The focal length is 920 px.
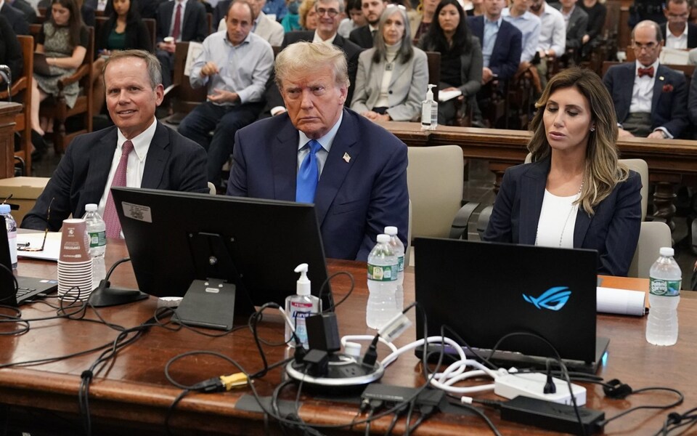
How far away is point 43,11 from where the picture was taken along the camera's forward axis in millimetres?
10836

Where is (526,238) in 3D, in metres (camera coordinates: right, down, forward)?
(0.62, 0.07, 3.21)

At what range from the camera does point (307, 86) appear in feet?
9.70

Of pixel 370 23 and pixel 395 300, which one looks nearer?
pixel 395 300

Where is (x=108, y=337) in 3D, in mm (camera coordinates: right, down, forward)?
(-565, 281, 2158)

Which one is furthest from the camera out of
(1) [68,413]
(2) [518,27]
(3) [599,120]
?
(2) [518,27]

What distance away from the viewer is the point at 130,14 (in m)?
9.07

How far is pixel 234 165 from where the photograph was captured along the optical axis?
3113 mm

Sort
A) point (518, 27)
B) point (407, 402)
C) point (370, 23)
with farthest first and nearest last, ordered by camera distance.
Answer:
point (518, 27), point (370, 23), point (407, 402)

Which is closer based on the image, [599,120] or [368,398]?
[368,398]

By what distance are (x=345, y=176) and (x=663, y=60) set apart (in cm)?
564

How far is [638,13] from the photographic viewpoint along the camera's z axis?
435 inches

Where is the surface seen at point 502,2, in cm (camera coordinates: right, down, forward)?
(137, -192, 818)

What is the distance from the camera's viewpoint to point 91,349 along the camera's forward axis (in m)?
2.08

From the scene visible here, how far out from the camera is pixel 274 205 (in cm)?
209

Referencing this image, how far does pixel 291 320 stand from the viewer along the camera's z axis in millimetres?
2074

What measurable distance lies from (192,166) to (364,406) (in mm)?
1737

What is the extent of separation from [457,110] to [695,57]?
2229 millimetres

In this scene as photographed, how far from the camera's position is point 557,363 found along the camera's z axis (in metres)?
1.92

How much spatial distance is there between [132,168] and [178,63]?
4.18 m

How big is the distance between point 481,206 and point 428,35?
3393mm

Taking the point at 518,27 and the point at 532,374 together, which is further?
the point at 518,27

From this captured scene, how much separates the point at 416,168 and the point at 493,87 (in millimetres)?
4060
